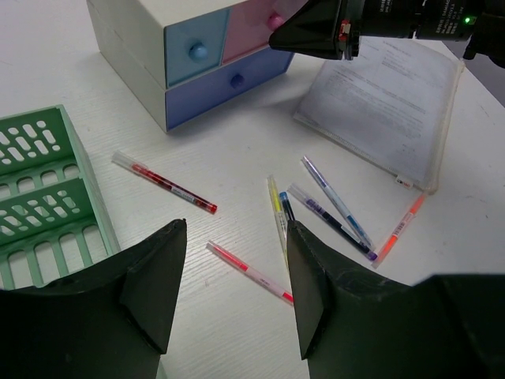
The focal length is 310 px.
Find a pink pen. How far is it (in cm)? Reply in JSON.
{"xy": [216, 249], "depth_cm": 35.2}
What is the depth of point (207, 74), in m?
0.363
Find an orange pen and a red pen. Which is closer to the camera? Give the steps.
Orange pen: at (414, 208), depth ≈ 43.5 cm
Red pen: at (120, 158), depth ≈ 37.1 cm
Comparison: 37.1 < 43.5
Answer: red pen
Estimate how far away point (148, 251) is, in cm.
10.1
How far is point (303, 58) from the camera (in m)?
0.522
